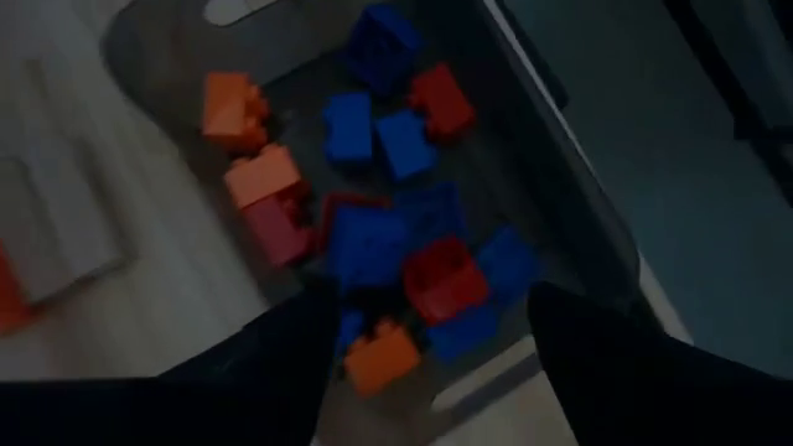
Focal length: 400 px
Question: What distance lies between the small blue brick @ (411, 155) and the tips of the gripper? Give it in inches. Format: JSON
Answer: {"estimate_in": 4.1}

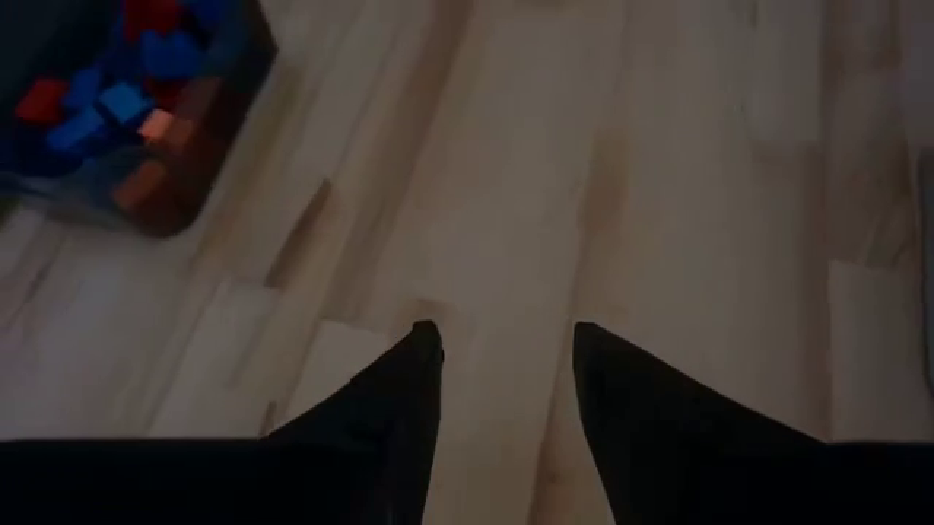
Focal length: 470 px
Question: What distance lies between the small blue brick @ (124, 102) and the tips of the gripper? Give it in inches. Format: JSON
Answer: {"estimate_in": 12.5}

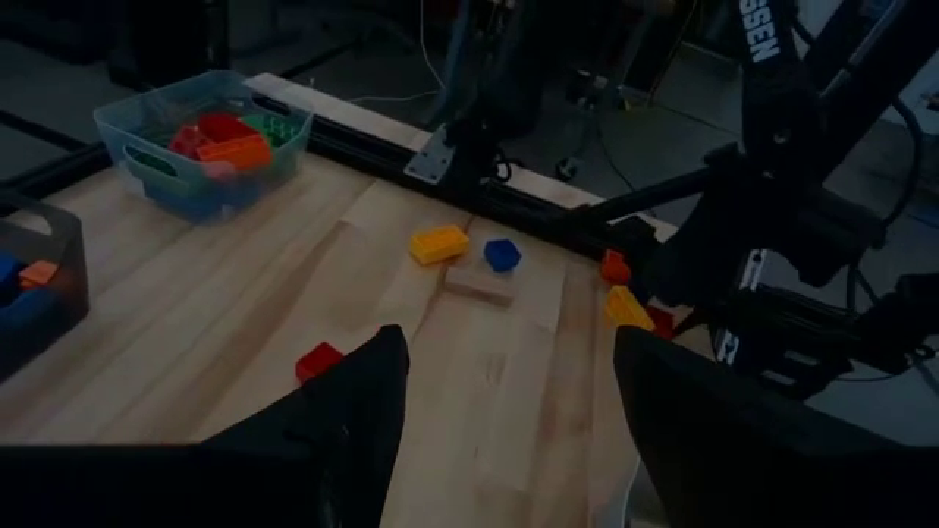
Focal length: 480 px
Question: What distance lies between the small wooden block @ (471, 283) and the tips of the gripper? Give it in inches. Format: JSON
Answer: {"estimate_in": 16.3}

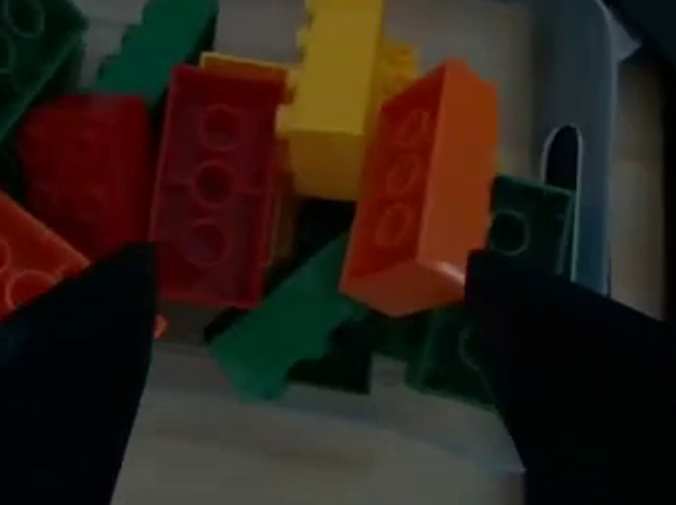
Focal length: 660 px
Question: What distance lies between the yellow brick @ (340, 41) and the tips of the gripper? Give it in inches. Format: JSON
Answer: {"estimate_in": 3.7}

